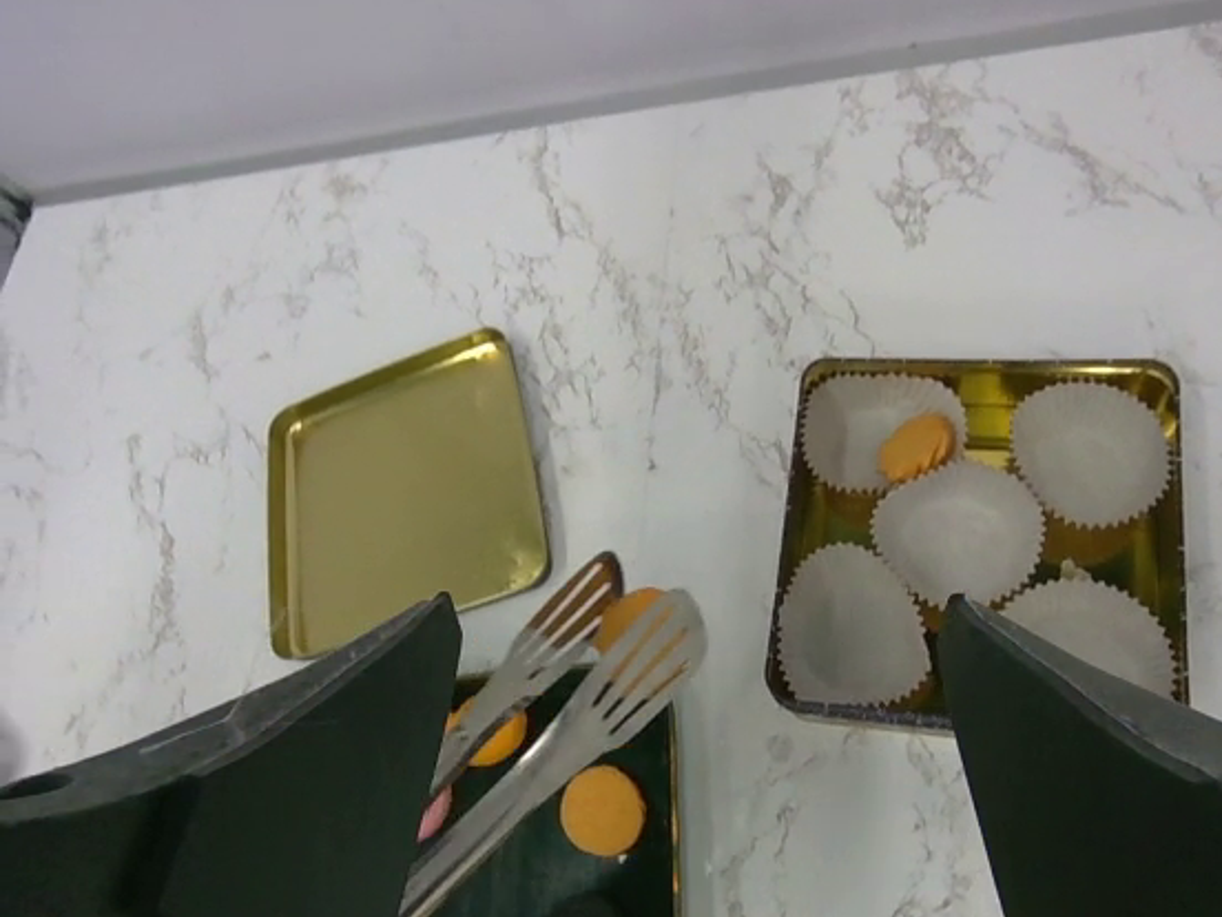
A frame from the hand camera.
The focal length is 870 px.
Operator: Suppose the image were accidentally flipped horizontally. Would the orange cookie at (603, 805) then show up to the right or left of the paper cup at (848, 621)?
(A) right
(B) left
Robot: A
Operator: In the horizontal range covered by the paper cup and the orange cookie, is the orange cookie at the left or right end?
(A) right
(B) left
Robot: B
Operator: Would a small pan to the left move the gold tin at (406, 495) closer to the edge of the picture?
(A) no
(B) yes
Robot: A
Operator: Once the picture is rotated 180 degrees, which would have the larger top-origin y pixel value, the orange cookie or the paper cup?
(A) the paper cup
(B) the orange cookie
Robot: A
